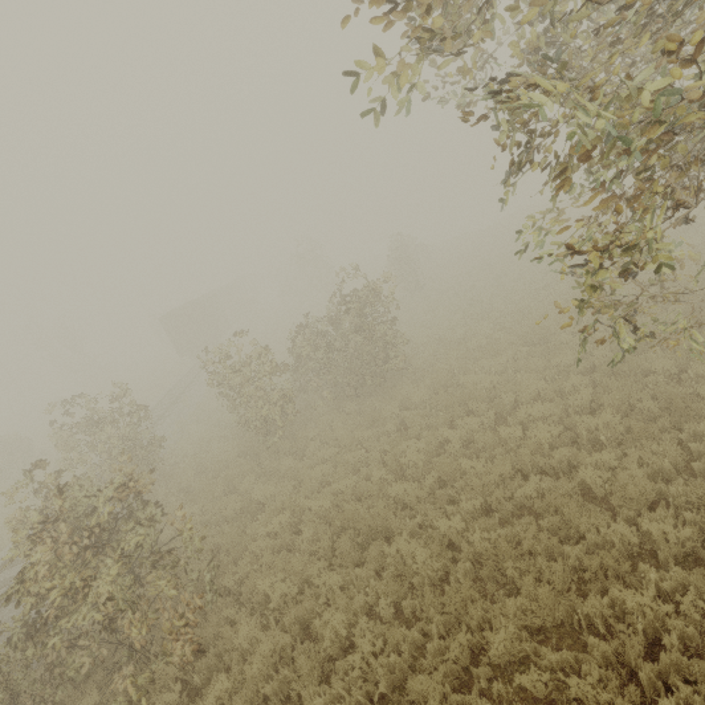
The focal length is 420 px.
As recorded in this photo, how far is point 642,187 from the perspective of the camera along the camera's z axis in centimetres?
360

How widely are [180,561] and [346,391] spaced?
8.83 meters

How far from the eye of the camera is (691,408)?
334 inches

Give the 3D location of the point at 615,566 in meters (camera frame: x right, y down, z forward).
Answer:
(3.67, 3.00, 6.03)

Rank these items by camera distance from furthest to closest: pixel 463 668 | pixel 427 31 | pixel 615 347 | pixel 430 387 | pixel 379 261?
pixel 379 261, pixel 430 387, pixel 615 347, pixel 463 668, pixel 427 31

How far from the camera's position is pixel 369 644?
6283 mm

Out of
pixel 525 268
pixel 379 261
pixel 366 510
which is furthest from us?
pixel 379 261

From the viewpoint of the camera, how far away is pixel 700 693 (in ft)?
15.7

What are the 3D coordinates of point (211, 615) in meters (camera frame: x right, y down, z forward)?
(-2.70, 5.03, 8.11)

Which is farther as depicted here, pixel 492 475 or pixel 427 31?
pixel 492 475

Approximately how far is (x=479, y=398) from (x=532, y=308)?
21.3ft

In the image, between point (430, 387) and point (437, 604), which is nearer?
point (437, 604)

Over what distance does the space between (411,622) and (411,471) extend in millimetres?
3593

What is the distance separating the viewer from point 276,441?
14.5 m

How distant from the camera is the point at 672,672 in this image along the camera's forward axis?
488cm

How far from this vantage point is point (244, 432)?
16.9 meters

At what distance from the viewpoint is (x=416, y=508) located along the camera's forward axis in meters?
9.27

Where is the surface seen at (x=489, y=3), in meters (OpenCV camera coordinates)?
(0.96, -2.45, 2.97)

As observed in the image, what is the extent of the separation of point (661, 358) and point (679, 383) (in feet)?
2.17

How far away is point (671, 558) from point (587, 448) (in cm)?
306

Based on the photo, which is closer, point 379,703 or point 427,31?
point 427,31

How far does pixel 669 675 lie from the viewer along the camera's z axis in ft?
16.7
